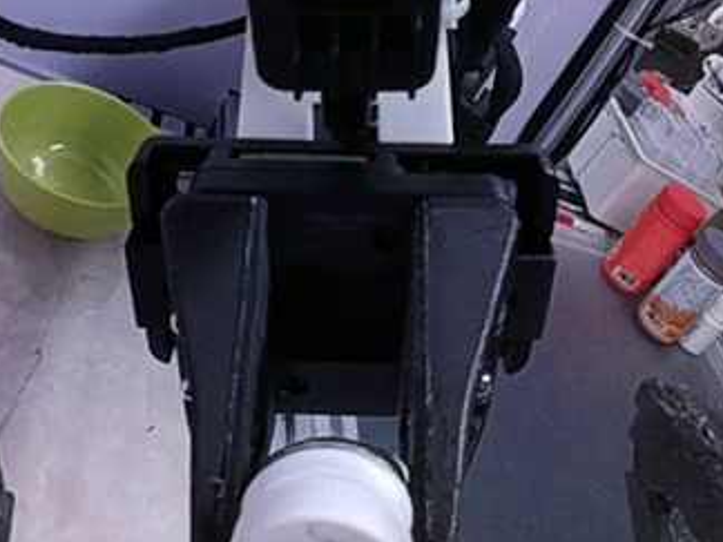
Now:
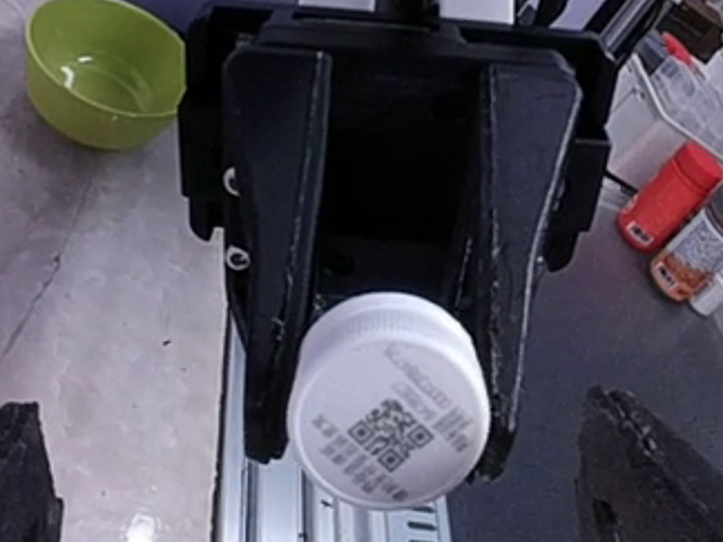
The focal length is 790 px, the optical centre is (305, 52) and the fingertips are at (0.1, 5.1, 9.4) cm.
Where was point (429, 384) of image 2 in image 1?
out of view
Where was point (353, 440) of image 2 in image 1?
out of view
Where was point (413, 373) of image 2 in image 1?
out of view
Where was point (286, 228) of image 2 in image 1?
[224, 385]
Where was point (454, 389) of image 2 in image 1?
out of view
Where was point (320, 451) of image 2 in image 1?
out of view
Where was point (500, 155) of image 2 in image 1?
[434, 298]
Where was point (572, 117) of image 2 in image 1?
[507, 249]
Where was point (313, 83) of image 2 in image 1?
[248, 232]
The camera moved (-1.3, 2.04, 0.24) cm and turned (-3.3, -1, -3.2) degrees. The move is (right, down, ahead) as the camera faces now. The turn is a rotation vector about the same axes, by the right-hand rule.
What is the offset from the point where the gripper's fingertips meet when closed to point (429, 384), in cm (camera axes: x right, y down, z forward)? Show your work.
Same point in image 1: out of view, so can't triangulate
Depth ≈ 9.6 cm
Right of the camera ≈ 1.6 cm
Down from the camera ≈ 4.3 cm
From the fingertips = (right, down, depth) - fingertips = (1.6, 4.3, 9.6) - (0.1, 5.1, 9.4) = (1.5, -0.8, 0.2) cm
Would closing now pinch that exact spot? yes
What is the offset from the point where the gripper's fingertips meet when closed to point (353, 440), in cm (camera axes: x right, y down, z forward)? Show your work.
Same point in image 1: out of view, so can't triangulate
Depth ≈ 9.8 cm
Right of the camera ≈ 0.6 cm
Down from the camera ≈ 5.2 cm
From the fingertips = (right, down, depth) - fingertips = (0.6, 5.2, 9.8) - (0.1, 5.1, 9.4) = (0.5, 0.1, 0.4) cm
Would closing now pinch that exact spot? yes
